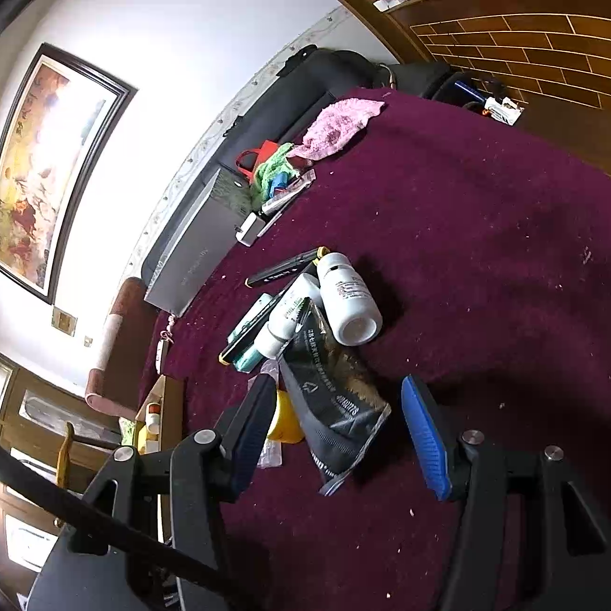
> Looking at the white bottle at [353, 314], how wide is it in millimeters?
32 millimetres
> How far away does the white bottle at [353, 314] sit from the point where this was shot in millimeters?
180 millimetres
